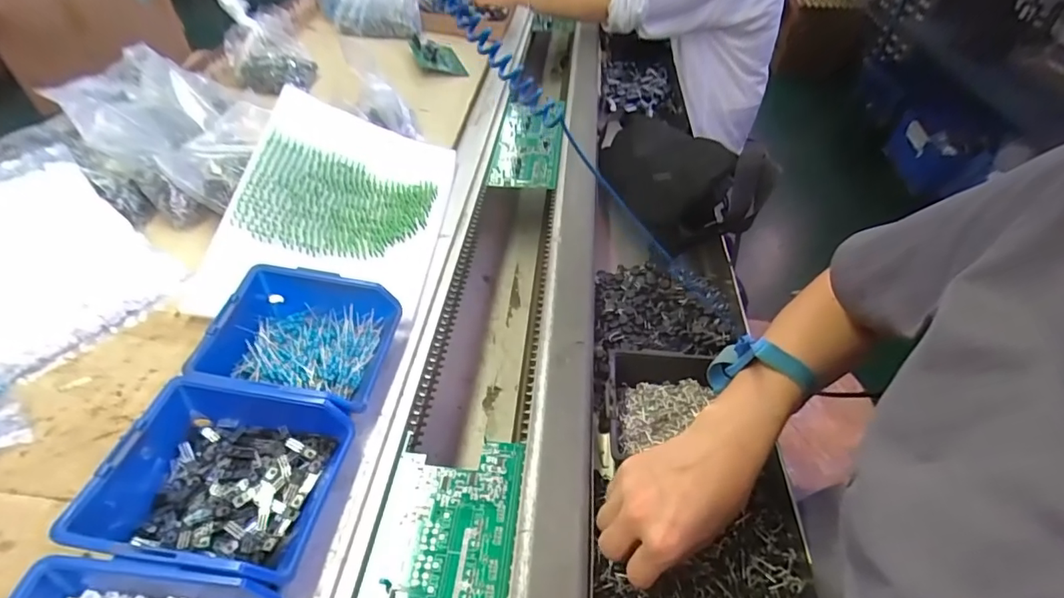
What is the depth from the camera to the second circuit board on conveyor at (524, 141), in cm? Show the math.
Edges: (513, 102), (513, 187)
True size across the view ≈ 12.7 cm
Apparent size = 187 - 102 = 85 px
Focal length ≈ 510 px
Distance = focal length · true size / apparent size = 510 · 12.7 / 85 = 76.2 cm
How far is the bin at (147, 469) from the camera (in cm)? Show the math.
Edges: (51, 537), (351, 422)
True size across the view ≈ 21.4 cm
Apparent size = √((351 - 51)² + (537 - 422)²) = 321 px
Distance = focal length · true size / apparent size = 510 · 21.4 / 321 = 34.0 cm
